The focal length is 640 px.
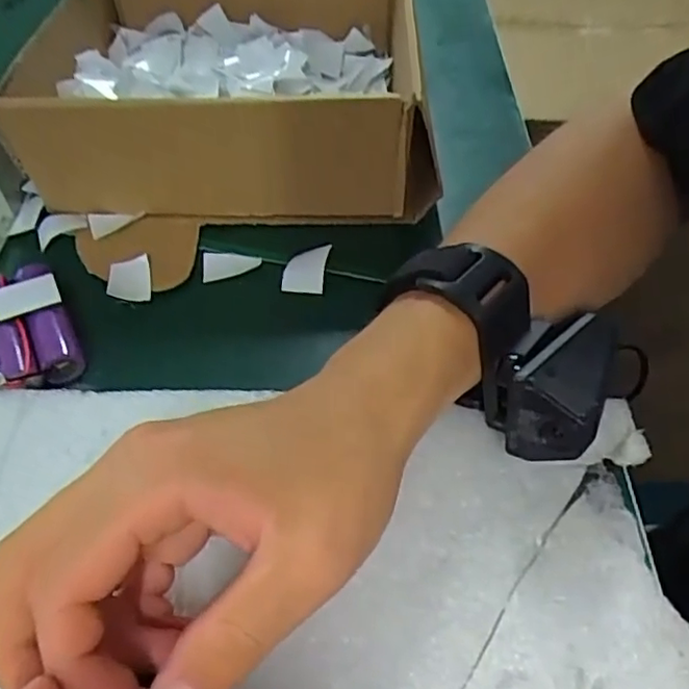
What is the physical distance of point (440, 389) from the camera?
0.744 ft

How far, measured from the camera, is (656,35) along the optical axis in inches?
28.16

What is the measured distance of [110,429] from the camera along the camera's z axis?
26.0cm

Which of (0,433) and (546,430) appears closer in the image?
(546,430)

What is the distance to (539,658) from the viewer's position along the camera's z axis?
0.673ft

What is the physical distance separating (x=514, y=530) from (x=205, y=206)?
229mm

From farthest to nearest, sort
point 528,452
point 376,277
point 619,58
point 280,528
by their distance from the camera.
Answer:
point 619,58 → point 376,277 → point 528,452 → point 280,528

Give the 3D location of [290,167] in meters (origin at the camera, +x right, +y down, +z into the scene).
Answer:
(-0.028, -0.091, 0.330)

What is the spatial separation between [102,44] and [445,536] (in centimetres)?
40.2

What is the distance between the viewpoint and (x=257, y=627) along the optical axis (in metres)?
0.161

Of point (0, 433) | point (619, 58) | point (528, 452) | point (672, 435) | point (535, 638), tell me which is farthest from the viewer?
point (672, 435)

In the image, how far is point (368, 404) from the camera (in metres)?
0.210

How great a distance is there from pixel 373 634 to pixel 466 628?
0.102 ft

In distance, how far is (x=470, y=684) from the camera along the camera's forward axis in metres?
0.201

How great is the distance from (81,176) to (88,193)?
1.1 cm

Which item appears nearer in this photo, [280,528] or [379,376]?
[280,528]

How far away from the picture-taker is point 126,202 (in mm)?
349

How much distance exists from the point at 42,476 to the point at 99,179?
0.535ft

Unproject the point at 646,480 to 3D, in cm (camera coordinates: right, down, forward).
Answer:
(47.4, 21.3, 100.8)

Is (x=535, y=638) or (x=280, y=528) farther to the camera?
(x=535, y=638)

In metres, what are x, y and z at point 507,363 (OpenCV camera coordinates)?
(0.061, 0.007, 0.241)

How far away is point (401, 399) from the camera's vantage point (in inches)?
8.48

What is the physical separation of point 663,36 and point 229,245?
63.1cm
